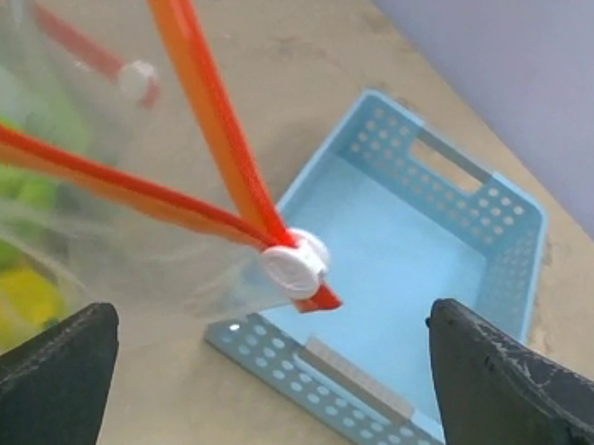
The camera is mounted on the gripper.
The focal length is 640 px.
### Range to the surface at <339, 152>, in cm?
64.1

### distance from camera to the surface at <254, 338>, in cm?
42.5

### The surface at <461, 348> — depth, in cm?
12.1

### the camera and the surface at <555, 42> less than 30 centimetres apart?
No

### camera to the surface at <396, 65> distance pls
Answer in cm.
81.8

